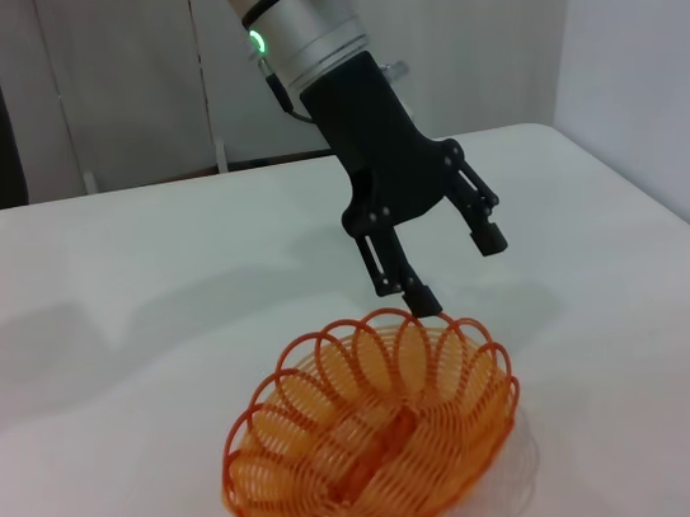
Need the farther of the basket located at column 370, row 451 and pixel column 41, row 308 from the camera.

Pixel column 41, row 308.

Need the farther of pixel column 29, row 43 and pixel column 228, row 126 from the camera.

Pixel column 228, row 126.

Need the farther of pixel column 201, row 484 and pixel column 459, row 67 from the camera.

Pixel column 459, row 67.

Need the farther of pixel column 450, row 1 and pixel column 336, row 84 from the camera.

Pixel column 450, row 1.

